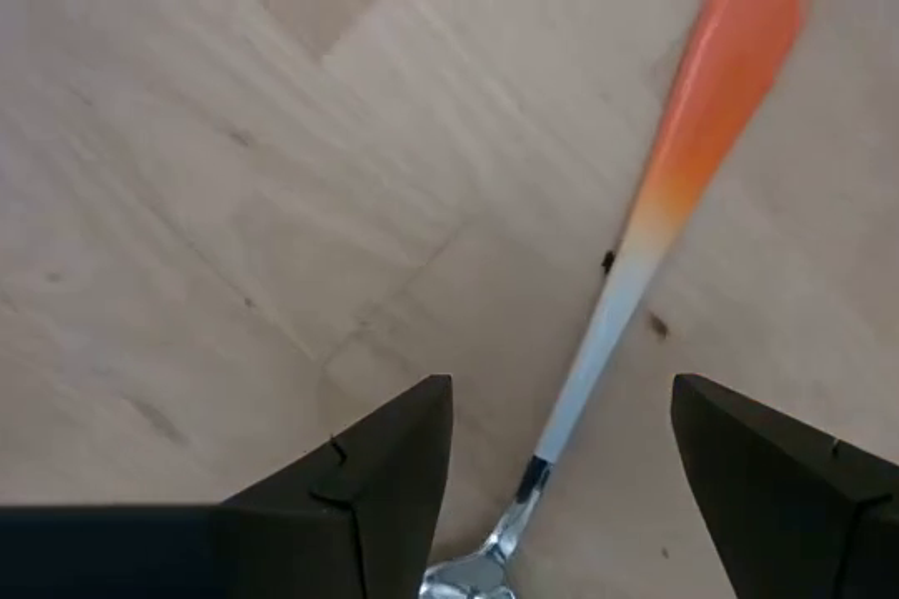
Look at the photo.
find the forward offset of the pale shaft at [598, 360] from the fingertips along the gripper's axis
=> roughly 0.013 metres
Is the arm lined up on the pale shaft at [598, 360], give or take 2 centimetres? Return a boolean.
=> true
